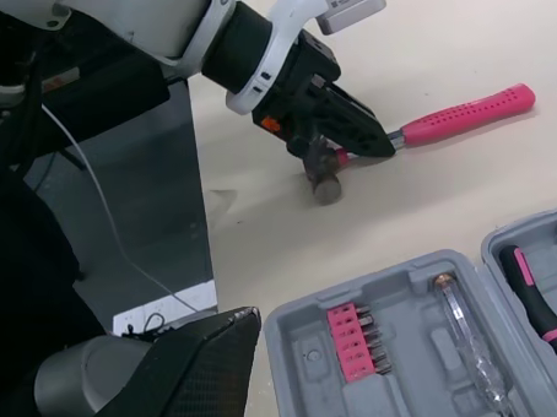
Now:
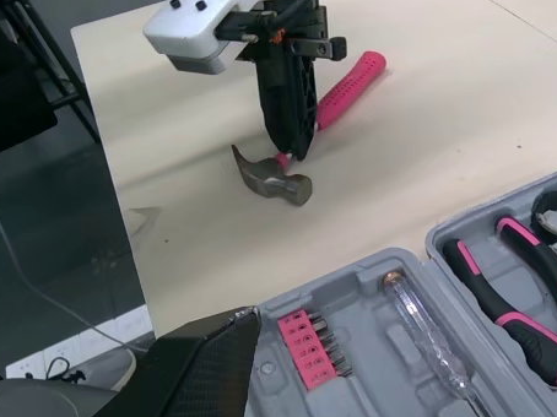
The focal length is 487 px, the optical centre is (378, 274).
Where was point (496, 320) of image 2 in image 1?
[543, 335]
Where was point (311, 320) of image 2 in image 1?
[358, 314]
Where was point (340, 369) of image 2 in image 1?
[379, 366]
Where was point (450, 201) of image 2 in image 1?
[516, 204]
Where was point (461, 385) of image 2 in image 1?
[497, 398]
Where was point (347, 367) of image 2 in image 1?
[387, 365]
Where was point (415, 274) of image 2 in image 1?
[466, 278]
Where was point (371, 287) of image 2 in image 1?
[421, 287]
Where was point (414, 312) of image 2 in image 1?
[459, 317]
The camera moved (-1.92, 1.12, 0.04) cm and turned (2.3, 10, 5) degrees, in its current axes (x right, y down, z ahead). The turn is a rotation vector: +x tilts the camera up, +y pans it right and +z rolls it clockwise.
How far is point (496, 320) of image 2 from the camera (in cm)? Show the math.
Match in image 1: (543, 335)
Lens distortion: small
Corrected for the turn = (543, 335) rotated by (-2.3, -10, -5) degrees = (459, 341)
Parallax in x = 459 - 496 = -37 px
Pixels from centre = 459 - 378 = 81 px
Depth = (focal length * move right - pixels from centre * move ahead) / parallax = (487 * (-1.92) - 81 * 0.04) / (-37) = (-935.04 - 3.24) / (-37) = -938.28 / (-37) = 25.4 cm
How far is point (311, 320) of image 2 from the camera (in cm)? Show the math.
Match in image 1: (358, 314)
Lens distortion: small
Corrected for the turn = (358, 314) rotated by (-2.3, -10, -5) degrees = (276, 340)
Parallax in x = 276 - 311 = -35 px
Pixels from centre = 276 - 378 = -102 px
Depth = (focal length * move right - pixels from centre * move ahead) / parallax = (487 * (-1.92) - (-102) * 0.04) / (-35) = (-935.04 - (-4.08)) / (-35) = -930.96 / (-35) = 26.6 cm
